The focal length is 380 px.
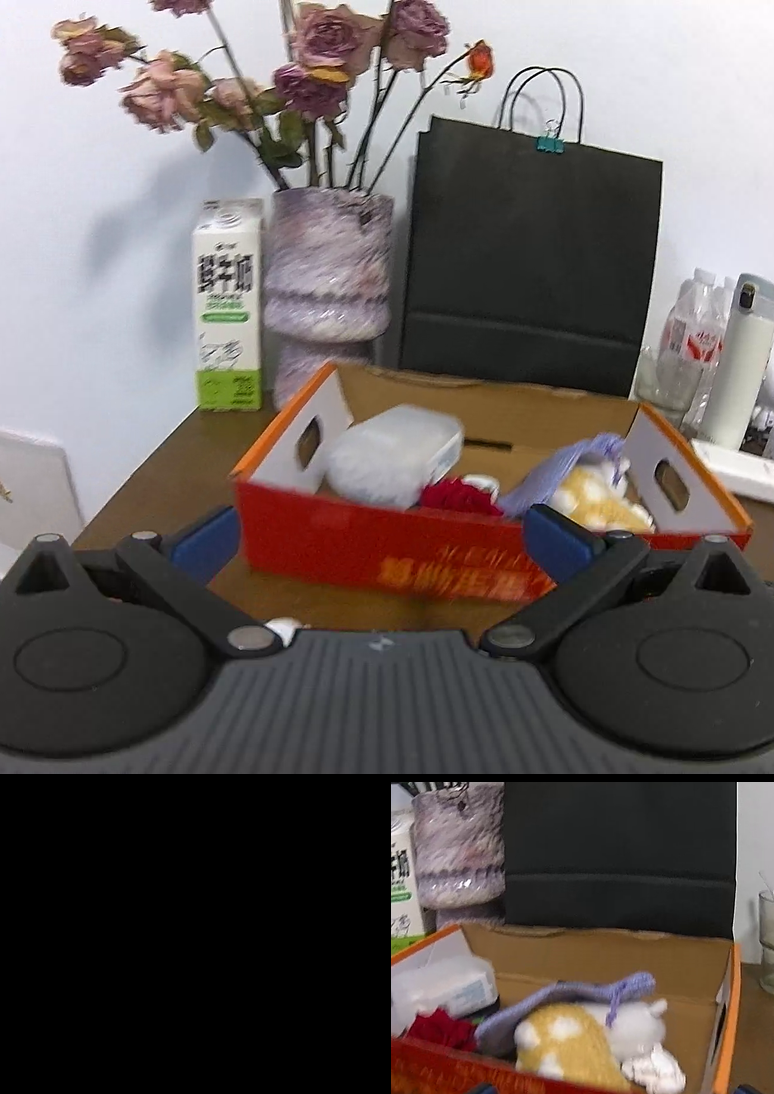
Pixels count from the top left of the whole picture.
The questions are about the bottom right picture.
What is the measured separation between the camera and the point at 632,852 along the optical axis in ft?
1.28

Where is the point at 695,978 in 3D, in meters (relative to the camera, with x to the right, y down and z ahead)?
(0.114, 0.040, 0.374)

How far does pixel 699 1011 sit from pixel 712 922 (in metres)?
0.09

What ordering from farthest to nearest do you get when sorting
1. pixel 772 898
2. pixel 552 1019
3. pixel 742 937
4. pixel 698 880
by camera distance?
pixel 742 937, pixel 772 898, pixel 698 880, pixel 552 1019

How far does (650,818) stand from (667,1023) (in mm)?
206

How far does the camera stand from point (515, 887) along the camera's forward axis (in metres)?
0.44

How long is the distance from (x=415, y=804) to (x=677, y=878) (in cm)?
33.1

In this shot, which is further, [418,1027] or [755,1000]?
[755,1000]

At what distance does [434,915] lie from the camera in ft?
1.78

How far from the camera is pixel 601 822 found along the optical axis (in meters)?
0.40

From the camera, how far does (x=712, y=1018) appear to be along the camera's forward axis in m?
0.35

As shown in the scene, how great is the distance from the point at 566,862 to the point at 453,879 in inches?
5.53

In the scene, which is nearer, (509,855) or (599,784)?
(599,784)

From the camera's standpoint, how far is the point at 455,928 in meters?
0.46

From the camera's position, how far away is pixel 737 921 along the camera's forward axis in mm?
487

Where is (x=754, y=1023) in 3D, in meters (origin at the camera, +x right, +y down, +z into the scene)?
(0.168, 0.080, 0.340)

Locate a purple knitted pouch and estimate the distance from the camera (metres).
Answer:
(565, 996), 0.267 metres

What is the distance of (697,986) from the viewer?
37.7 cm

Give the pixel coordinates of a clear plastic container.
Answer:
(443,984)
